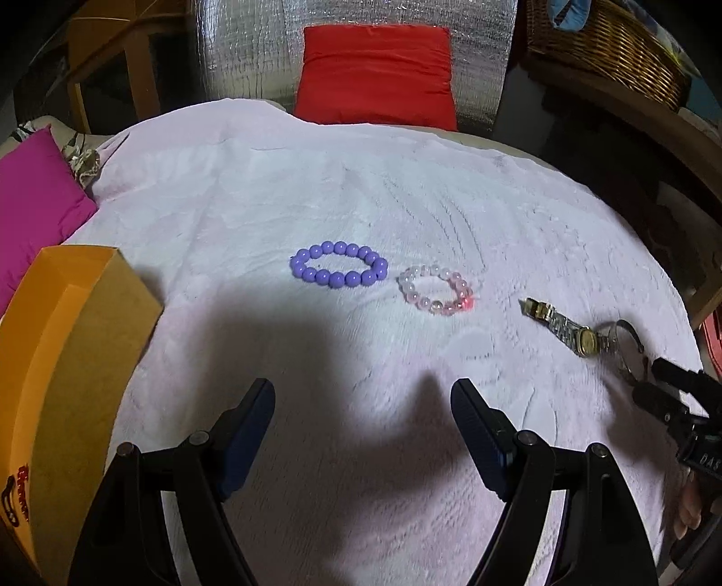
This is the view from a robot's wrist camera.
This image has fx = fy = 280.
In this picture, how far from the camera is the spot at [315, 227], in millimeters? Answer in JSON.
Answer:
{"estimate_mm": 214}
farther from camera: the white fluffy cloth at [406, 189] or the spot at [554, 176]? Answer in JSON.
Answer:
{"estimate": "spot at [554, 176]"}
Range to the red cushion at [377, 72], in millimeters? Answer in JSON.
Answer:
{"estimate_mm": 489}
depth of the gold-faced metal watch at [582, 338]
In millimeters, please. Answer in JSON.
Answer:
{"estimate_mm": 159}
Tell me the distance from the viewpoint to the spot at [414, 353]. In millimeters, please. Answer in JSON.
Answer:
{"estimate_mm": 148}
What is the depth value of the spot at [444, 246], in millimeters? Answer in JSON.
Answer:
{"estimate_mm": 204}
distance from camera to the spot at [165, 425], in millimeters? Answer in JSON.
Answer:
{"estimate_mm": 117}
